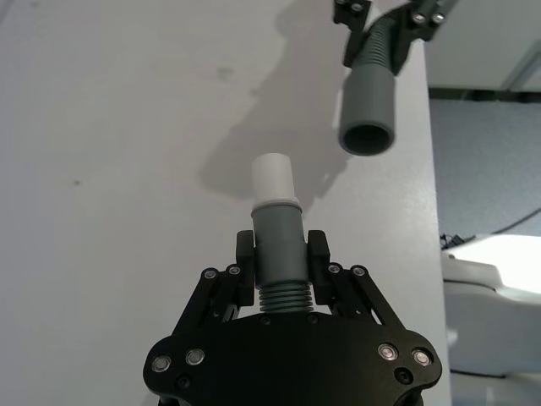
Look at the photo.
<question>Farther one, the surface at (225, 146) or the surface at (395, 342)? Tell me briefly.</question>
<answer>Probably the surface at (225, 146).</answer>
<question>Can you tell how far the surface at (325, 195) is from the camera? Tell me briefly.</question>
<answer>Maybe 296mm.</answer>
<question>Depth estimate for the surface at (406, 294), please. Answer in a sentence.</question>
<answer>The depth is 255mm.</answer>
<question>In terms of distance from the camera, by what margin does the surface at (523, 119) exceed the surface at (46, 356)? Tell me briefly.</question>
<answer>785mm farther.</answer>
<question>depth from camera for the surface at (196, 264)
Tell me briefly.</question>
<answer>Estimated at 290mm.</answer>
